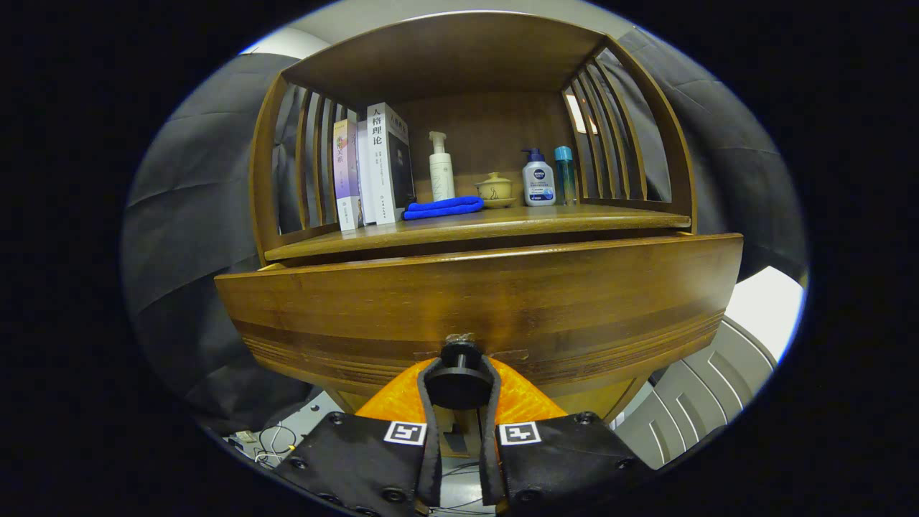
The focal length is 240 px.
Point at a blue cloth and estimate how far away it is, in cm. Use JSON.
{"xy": [461, 205], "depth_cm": 38.1}
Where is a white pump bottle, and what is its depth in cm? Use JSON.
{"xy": [441, 166], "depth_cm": 41.1}
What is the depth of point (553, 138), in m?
0.462
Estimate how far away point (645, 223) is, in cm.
18.7
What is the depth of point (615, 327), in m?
0.137
